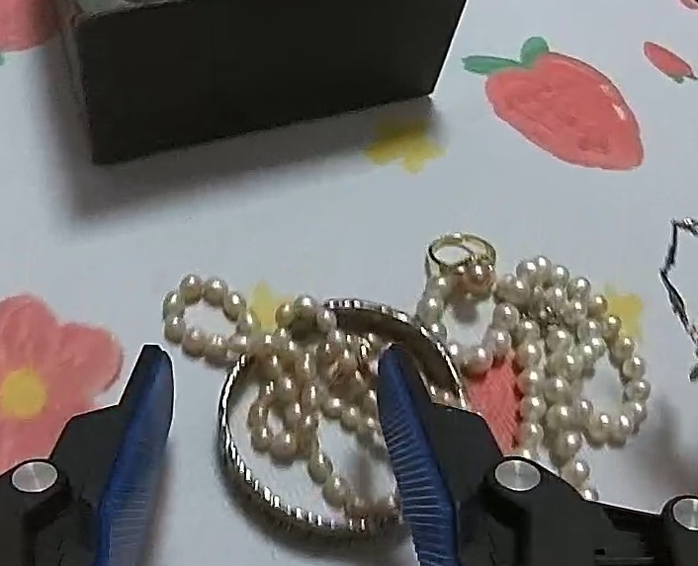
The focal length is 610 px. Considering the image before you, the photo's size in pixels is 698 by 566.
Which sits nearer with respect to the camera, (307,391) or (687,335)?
(307,391)

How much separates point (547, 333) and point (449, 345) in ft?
0.106

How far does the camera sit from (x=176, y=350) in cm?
15.1

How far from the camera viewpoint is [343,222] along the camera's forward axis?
0.602ft

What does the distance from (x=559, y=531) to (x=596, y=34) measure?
0.289 meters

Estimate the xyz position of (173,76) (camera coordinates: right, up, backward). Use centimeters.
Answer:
(-4.9, 5.8, -15.8)

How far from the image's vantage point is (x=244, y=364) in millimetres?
145

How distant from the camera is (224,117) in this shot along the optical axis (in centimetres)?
18.3

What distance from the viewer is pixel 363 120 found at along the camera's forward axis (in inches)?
8.26

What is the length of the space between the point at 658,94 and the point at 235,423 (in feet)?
0.838

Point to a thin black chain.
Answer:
(694, 288)

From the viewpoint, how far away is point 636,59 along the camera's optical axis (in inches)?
11.11

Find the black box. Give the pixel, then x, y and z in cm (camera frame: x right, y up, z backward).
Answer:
[259,71], at (-2.6, 6.3, -17.2)

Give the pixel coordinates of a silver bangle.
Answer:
[276,508]

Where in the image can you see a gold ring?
[462,254]

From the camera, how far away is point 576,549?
0.069m

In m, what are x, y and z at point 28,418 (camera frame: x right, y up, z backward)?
(-0.077, -0.035, -0.131)

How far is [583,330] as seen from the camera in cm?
17.4

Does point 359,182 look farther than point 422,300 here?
Yes

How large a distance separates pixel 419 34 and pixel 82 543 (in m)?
0.179

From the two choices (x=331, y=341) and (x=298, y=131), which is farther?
(x=298, y=131)
